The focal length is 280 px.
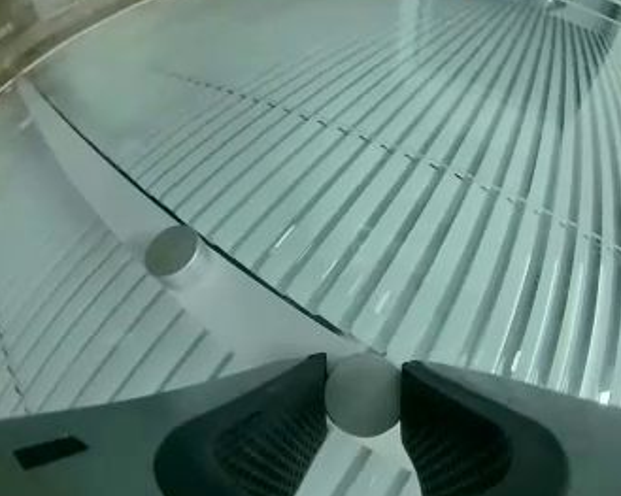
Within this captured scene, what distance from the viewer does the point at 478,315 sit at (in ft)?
0.495

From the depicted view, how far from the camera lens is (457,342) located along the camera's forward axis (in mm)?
146

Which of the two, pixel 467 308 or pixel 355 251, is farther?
pixel 355 251

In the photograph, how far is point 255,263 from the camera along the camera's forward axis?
19.1cm

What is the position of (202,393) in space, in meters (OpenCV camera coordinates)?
(-0.030, 0.040, 0.075)

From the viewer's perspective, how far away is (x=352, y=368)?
0.378ft

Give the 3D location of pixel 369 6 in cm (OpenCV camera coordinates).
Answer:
(10.2, -49.1, 45.1)

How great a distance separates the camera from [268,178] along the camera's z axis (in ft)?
0.761

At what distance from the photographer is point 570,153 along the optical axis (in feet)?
0.649

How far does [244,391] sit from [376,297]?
10.8 centimetres

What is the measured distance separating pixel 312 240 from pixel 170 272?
9.2 centimetres

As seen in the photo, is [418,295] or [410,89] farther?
[410,89]

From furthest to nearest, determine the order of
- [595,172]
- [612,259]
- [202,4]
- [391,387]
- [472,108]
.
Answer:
[202,4]
[472,108]
[595,172]
[612,259]
[391,387]

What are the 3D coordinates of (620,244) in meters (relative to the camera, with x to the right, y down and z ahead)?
(0.242, 0.005, 0.147)

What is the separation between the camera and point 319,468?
0.119 meters

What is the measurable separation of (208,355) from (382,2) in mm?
682

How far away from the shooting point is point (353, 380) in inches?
4.47

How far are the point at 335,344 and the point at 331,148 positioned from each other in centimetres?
17.6

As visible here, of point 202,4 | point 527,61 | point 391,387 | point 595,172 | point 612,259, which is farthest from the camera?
point 202,4

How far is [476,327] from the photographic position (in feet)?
0.485

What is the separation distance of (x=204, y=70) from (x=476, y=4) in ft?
2.020

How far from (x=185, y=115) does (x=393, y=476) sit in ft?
1.208
